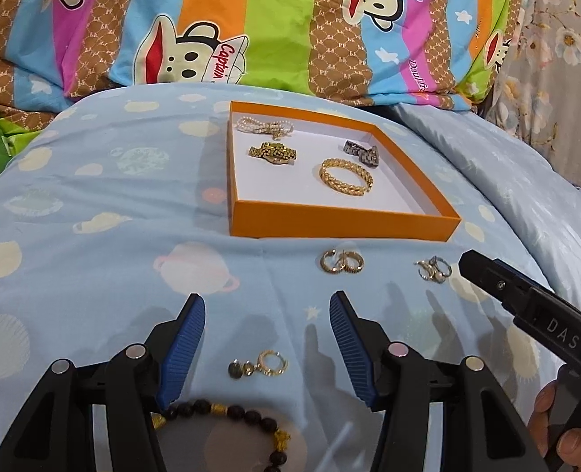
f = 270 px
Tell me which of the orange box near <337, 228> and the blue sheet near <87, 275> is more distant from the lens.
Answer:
The orange box.
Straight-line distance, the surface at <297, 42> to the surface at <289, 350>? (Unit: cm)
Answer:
55.7 cm.
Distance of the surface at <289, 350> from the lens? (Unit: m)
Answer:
0.138 m.
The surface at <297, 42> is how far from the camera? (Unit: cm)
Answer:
45.8 cm.
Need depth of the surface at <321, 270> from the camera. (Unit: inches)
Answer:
7.1 in.
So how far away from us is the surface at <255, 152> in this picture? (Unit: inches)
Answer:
10.6 in.
